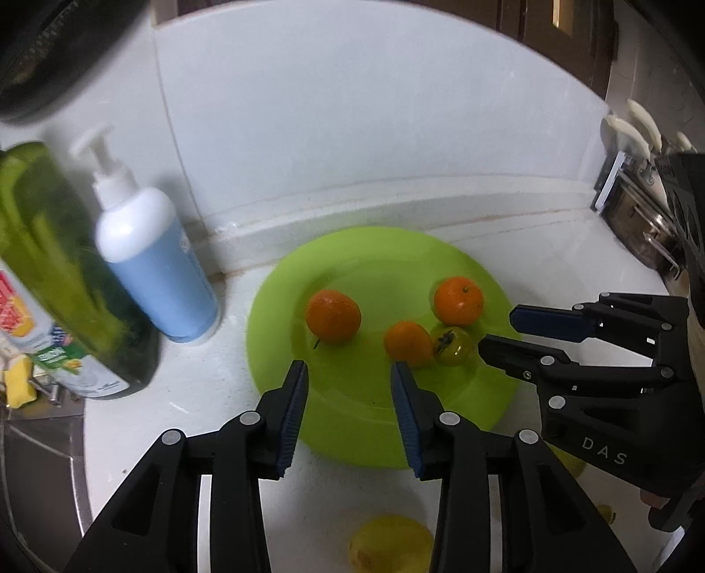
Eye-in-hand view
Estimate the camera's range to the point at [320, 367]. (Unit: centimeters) 19.4
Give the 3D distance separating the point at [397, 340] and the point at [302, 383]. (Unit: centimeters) 9.3
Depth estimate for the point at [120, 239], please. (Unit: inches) 4.4
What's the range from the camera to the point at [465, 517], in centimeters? 4.0
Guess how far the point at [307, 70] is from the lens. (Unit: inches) 5.9
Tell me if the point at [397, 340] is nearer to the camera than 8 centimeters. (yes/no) No
